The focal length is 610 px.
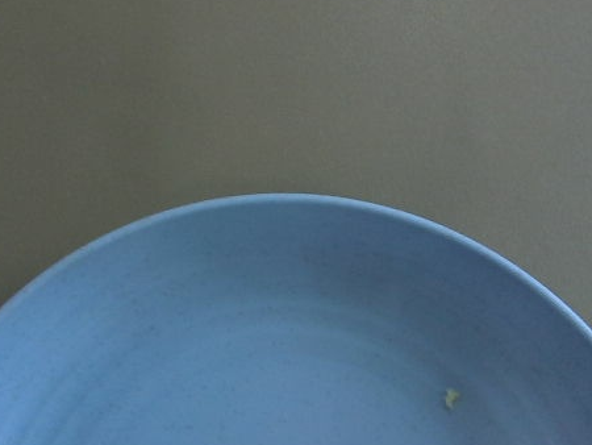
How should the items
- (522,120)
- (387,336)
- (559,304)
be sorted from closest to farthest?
(559,304)
(387,336)
(522,120)

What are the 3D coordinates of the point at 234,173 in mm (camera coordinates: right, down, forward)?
(-21, -17, 211)

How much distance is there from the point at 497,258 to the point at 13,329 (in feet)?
0.460

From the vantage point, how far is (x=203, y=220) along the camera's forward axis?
179 millimetres

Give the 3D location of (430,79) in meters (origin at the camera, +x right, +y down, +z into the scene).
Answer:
(0.047, -0.050, 0.218)

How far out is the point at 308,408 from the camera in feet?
0.627

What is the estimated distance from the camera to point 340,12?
0.223 m

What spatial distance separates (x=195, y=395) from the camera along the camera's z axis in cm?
19.1

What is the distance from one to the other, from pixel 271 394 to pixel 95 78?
0.127 metres

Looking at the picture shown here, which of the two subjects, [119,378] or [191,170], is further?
[191,170]

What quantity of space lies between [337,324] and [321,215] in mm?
38

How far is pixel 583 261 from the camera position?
8.05 inches

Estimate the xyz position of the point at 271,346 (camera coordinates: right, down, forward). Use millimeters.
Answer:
(-8, 40, 194)

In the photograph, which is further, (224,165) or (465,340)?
(224,165)

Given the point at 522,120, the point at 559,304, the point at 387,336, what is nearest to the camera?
the point at 559,304

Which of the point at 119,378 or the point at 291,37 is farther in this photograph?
the point at 291,37

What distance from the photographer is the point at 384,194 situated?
0.209 meters

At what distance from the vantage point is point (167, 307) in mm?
190

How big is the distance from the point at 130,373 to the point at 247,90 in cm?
10.5

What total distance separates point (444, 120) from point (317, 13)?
0.059 meters

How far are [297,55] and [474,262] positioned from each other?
0.097 m

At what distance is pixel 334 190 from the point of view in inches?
8.26

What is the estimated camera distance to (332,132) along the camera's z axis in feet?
0.702
